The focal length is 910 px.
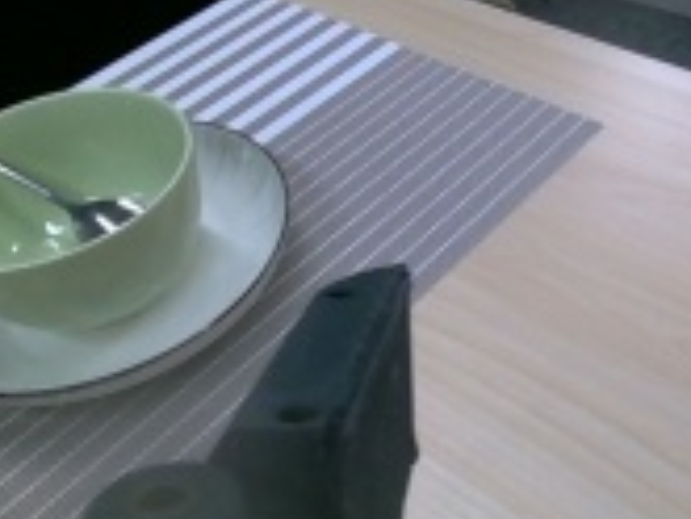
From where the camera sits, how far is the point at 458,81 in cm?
53.6

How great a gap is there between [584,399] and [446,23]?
1.012 ft

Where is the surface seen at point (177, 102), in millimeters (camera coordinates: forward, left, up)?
(577, 96, 94)

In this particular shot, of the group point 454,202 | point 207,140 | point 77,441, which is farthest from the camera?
point 207,140

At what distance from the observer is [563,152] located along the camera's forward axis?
471 millimetres

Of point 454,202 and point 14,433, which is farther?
point 454,202

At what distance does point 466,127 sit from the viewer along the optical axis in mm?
501

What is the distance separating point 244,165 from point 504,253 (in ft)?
0.457

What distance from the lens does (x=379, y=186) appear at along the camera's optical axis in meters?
0.481

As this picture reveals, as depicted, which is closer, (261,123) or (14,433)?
(14,433)

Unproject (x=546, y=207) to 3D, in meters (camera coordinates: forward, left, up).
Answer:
(0.443, -0.100, 0.026)

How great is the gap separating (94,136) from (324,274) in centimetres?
12.8

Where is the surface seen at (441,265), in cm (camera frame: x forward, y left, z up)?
(43.0, -4.7, -0.3)

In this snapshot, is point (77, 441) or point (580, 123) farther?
point (580, 123)

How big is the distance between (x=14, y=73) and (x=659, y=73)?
1250 millimetres

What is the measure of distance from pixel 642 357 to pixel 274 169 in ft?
0.656

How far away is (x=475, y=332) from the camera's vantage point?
397mm

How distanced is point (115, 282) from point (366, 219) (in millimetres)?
125

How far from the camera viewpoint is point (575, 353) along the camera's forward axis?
37.6 cm

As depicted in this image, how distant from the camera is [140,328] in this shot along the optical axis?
430mm

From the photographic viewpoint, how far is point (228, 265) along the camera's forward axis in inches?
17.66

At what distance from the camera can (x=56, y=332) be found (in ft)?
1.416

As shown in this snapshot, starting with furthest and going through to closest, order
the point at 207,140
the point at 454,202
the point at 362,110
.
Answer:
the point at 362,110 → the point at 207,140 → the point at 454,202
